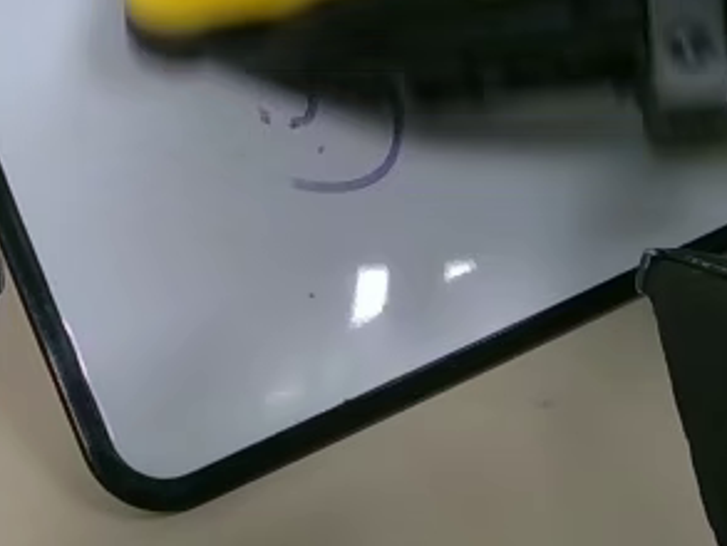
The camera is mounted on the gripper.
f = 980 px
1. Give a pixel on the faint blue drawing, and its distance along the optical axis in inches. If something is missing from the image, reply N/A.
<343, 130>, 7.1 inches
